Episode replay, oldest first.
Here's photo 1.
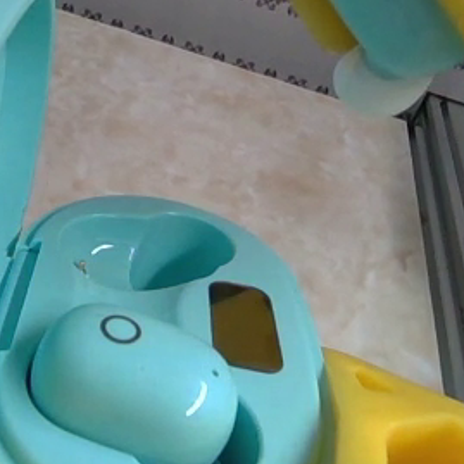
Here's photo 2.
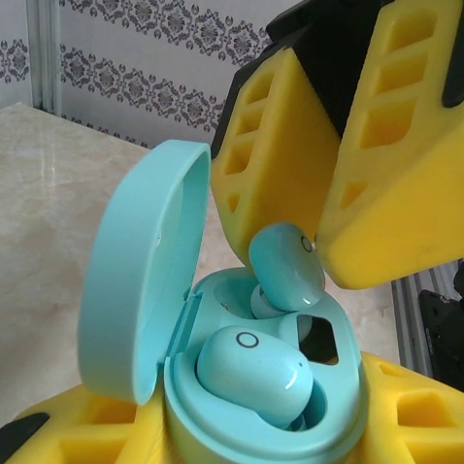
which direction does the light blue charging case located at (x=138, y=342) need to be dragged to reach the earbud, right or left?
right
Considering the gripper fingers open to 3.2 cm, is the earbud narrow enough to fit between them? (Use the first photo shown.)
yes
